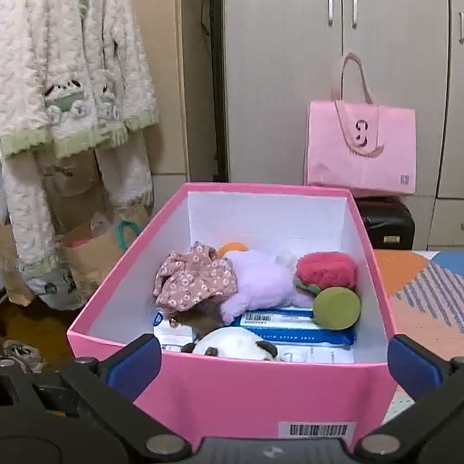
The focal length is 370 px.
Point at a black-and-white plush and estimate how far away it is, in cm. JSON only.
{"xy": [236, 344], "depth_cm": 25.2}
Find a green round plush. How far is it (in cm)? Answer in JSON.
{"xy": [336, 309], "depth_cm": 33.2}
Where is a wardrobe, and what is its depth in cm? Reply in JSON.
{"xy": [364, 48], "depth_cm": 95.8}
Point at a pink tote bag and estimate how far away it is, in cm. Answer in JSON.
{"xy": [361, 145], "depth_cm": 99.2}
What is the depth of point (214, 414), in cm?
21.7
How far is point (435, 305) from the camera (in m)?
0.41
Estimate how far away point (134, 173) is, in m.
1.21
